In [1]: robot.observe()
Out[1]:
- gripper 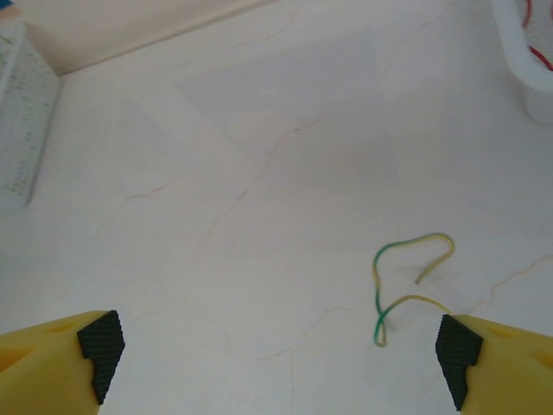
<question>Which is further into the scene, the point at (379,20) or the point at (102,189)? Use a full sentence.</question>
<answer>For the point at (379,20) versus the point at (102,189), the deeper object is the point at (102,189).</answer>
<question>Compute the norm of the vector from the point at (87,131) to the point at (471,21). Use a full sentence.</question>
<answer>The Euclidean distance from the point at (87,131) to the point at (471,21) measures 57.2 centimetres.</answer>
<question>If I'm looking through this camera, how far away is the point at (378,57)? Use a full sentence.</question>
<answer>The point at (378,57) lies at roughly 39.4 centimetres from the camera.</answer>
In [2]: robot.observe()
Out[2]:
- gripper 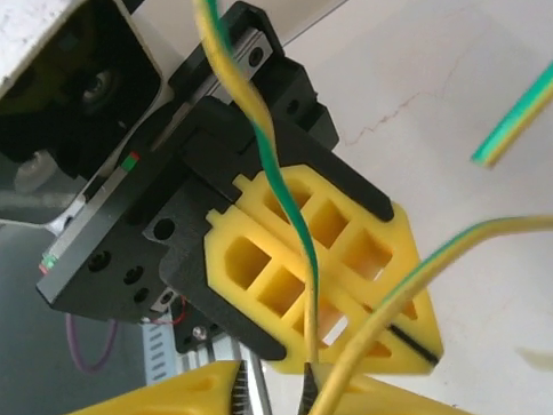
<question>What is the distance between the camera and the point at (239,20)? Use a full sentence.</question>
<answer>In camera coordinates, the point at (239,20) has a depth of 13.4 centimetres.</answer>
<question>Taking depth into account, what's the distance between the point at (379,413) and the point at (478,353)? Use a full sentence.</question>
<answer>The straight-line distance between the point at (379,413) and the point at (478,353) is 27.7 centimetres.</answer>
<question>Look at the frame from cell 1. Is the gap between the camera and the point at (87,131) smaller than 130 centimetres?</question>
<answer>Yes</answer>
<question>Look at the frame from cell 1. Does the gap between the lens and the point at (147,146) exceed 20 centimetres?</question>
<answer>Yes</answer>
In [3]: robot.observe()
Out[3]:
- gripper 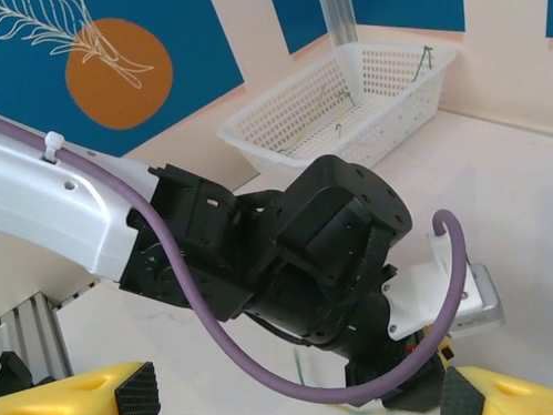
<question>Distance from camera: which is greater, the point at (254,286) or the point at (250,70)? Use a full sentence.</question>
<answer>Of the point at (254,286) and the point at (250,70), the one with the larger depth is the point at (250,70).</answer>
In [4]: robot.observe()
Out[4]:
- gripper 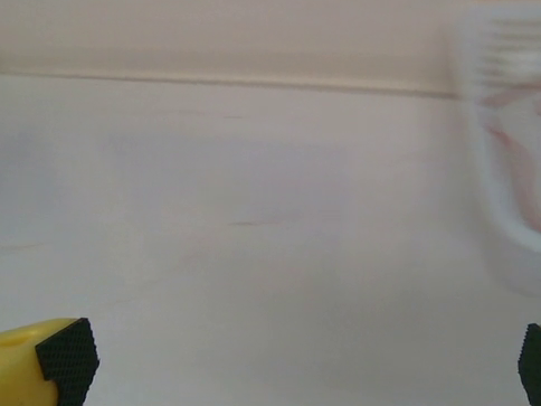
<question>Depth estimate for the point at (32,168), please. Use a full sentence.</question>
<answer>The photo places the point at (32,168) at a depth of 49.9 centimetres.</answer>
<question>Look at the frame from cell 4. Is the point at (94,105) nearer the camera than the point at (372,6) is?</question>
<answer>No</answer>
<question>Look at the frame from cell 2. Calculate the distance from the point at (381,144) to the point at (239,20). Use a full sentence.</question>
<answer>The distance of the point at (381,144) from the point at (239,20) is about 31.8 centimetres.</answer>
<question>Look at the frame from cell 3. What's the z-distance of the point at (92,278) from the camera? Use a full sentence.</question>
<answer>The point at (92,278) has a depth from the camera of 77.3 centimetres.</answer>
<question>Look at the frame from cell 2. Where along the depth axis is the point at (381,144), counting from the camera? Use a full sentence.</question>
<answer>The depth at the point at (381,144) is 43.1 centimetres.</answer>
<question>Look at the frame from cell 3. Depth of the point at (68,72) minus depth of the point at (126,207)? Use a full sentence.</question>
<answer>From the camera, the point at (68,72) is more distant than the point at (126,207) by 40.0 centimetres.</answer>
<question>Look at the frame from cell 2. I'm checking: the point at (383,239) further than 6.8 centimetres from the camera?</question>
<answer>Yes</answer>
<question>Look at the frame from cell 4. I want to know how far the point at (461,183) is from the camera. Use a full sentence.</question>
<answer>From the lens, the point at (461,183) is about 42.7 centimetres away.</answer>
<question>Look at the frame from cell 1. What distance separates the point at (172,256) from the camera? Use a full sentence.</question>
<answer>The depth of the point at (172,256) is 41.0 centimetres.</answer>
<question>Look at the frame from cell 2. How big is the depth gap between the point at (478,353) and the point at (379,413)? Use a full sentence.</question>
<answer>From the viewpoint, the point at (478,353) is farther than the point at (379,413) by approximately 23.8 centimetres.</answer>
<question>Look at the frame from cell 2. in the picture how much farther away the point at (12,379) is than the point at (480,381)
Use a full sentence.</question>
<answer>Compared with the point at (480,381), the point at (12,379) is farther from the lens by 27.0 centimetres.</answer>
